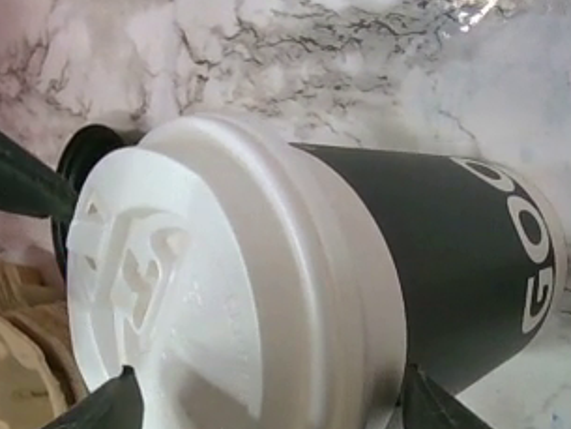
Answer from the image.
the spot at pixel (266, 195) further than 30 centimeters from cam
nope
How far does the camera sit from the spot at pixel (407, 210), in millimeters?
~165 millimeters
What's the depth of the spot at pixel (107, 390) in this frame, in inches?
~5 inches
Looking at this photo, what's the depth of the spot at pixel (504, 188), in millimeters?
~208 millimeters
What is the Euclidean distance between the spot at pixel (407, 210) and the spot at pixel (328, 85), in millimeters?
~125 millimeters
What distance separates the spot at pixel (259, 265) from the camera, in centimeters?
~13 centimeters
